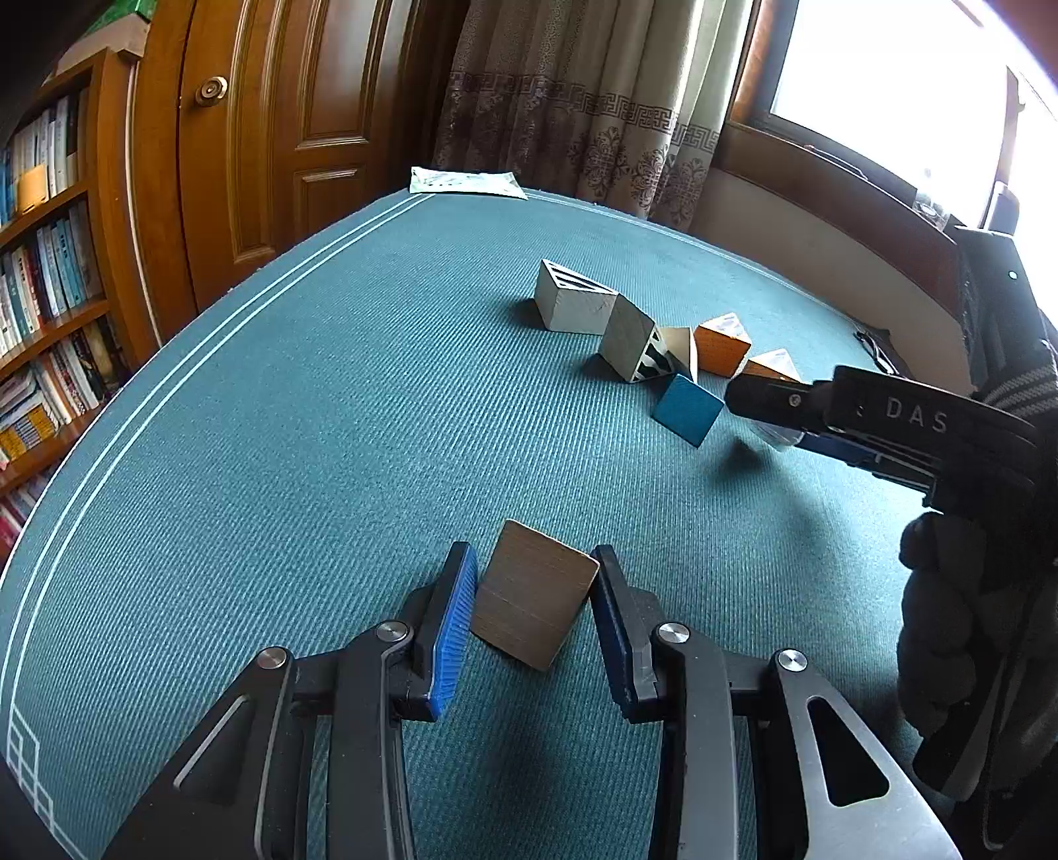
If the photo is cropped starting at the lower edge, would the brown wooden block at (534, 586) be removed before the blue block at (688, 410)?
yes
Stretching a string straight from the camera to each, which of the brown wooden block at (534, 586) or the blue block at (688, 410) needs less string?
the brown wooden block
